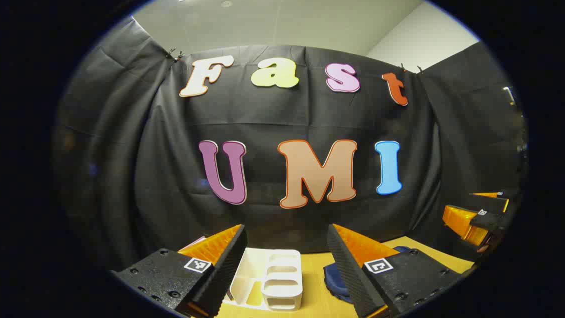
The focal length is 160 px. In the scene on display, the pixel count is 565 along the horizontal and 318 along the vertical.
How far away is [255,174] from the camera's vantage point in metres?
0.692

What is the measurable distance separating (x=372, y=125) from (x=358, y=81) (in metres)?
0.298

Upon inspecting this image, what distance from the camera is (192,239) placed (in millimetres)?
669

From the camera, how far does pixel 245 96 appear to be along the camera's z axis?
739 mm

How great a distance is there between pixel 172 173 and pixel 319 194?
0.775m

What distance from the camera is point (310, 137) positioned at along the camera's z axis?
0.701m

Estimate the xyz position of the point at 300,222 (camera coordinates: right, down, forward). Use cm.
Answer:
(8.3, 33.2, 68.3)

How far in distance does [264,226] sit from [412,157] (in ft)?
2.962

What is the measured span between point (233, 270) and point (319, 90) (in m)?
0.824

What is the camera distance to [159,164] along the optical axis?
26.88 inches

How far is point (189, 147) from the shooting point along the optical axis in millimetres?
730

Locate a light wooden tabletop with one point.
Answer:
(313, 313)

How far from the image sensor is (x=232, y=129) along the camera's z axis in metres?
0.722

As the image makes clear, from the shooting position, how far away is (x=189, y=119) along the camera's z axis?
74.3 centimetres

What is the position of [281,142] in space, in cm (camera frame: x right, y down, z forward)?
(-0.5, -8.0, 69.3)
